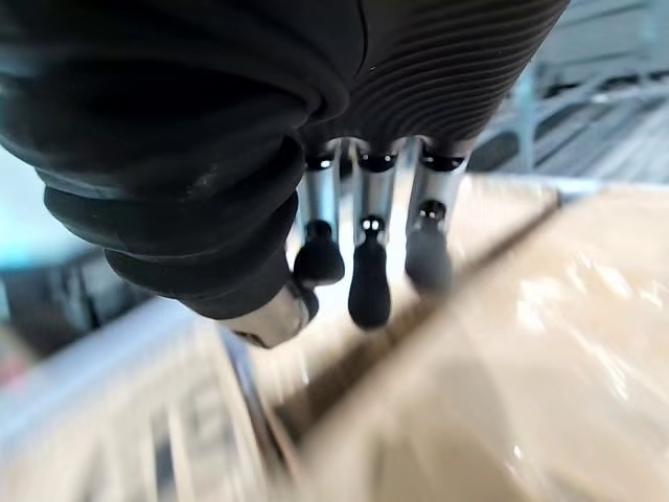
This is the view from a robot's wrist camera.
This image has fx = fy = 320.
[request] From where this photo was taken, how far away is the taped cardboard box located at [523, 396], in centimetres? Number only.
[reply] 11.1
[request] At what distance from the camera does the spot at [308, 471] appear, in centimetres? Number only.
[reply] 12.0
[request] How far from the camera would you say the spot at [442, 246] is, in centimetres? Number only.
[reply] 11.0
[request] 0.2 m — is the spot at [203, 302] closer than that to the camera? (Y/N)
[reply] Y
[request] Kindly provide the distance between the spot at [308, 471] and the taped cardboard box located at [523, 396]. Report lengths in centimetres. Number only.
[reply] 8.3
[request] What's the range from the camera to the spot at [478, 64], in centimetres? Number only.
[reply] 6.3
